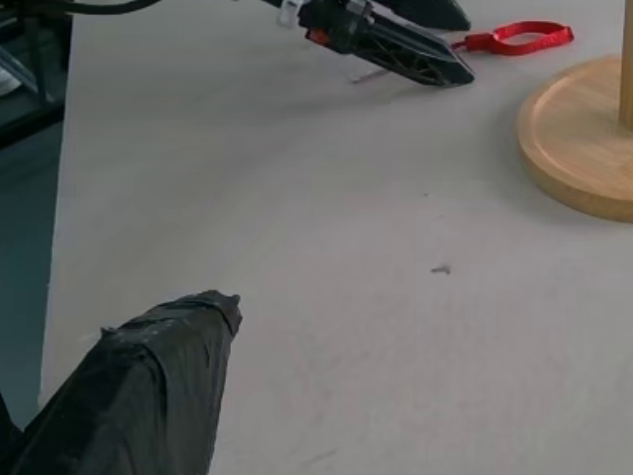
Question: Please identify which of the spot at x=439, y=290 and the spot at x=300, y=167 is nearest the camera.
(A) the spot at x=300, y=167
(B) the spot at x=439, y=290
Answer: B

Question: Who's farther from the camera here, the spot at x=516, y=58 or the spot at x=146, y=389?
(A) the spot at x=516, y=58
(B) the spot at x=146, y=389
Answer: A

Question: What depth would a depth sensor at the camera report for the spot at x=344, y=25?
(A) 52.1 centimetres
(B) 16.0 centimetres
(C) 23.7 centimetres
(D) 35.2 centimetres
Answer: D

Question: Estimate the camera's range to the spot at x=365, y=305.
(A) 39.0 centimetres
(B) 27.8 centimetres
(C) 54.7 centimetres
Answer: B

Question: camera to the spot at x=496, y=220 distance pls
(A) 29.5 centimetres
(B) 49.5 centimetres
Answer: A

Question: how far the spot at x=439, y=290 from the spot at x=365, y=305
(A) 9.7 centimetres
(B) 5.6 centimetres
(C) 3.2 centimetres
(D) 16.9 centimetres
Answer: C

